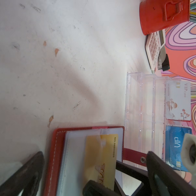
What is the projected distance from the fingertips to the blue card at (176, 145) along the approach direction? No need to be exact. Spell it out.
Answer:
Eleven centimetres
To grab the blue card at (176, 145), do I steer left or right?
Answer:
Right
